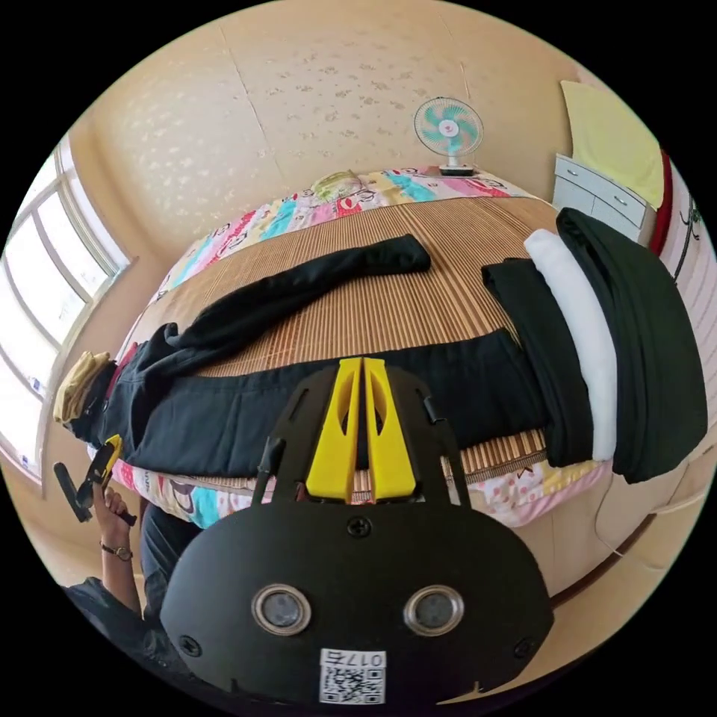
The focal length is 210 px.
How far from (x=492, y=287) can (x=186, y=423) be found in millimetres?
622

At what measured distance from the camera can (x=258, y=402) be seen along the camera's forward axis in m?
0.300

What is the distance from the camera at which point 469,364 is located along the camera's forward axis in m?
0.257

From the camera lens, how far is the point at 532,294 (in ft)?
0.823

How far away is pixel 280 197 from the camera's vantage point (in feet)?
3.814

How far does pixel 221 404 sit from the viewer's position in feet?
1.024

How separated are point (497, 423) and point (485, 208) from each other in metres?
0.769

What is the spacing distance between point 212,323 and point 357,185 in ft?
3.403

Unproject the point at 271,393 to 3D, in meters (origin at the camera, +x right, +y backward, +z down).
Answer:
(-0.134, -0.305, 0.041)

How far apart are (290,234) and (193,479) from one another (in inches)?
32.99

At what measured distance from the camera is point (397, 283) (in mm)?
402

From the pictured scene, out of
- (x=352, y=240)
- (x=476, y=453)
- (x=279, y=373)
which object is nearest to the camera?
(x=476, y=453)

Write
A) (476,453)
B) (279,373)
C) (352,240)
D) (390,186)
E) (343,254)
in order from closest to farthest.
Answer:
1. (476,453)
2. (279,373)
3. (343,254)
4. (352,240)
5. (390,186)

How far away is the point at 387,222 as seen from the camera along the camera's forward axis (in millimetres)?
574

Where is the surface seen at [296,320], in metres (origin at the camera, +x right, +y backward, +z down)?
(-0.127, -0.413, -0.094)

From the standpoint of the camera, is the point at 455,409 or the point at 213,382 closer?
the point at 455,409

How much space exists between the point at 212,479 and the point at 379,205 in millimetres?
975

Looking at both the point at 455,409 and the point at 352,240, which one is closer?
the point at 455,409

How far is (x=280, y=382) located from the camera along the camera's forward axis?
311mm

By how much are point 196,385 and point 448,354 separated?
0.465m

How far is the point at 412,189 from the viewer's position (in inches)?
29.87

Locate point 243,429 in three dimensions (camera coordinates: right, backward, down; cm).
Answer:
(-17.5, -28.1, 9.5)

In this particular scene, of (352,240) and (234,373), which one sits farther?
(352,240)
